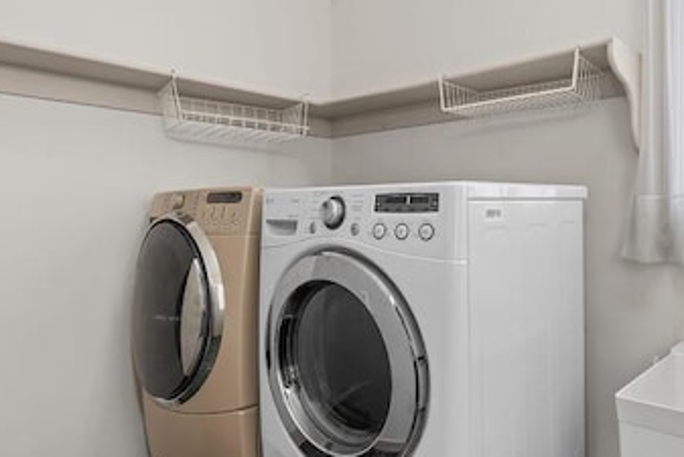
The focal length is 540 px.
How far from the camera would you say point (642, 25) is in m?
1.50

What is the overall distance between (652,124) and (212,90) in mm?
1549

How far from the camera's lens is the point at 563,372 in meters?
1.44

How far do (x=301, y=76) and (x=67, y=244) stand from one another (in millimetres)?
1222

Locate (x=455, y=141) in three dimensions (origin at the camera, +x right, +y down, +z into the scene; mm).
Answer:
(463, -349, 2088)

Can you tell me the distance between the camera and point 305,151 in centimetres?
260

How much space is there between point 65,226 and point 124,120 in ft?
1.35

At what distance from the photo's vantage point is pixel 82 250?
1.98 m

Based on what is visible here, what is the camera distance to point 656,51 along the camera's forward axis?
143cm

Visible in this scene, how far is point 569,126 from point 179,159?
1.45 metres

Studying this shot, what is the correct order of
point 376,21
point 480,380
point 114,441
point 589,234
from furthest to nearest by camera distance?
point 376,21, point 114,441, point 589,234, point 480,380

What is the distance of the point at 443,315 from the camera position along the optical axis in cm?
109

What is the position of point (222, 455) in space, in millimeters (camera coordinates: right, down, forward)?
(-320, 641, 1617)

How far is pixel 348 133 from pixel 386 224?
57.6 inches

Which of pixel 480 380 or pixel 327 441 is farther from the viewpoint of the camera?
pixel 327 441

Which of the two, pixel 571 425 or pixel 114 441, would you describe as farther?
pixel 114 441

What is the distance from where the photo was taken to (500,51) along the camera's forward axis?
6.31 feet

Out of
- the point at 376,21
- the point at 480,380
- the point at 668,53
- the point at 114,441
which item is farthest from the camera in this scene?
the point at 376,21

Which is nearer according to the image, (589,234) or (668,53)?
(668,53)

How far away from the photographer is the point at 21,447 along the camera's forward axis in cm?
190

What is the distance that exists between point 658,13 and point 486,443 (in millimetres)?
1280

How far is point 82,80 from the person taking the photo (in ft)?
6.43

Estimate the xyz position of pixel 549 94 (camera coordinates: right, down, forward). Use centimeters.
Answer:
(66, -43, 162)
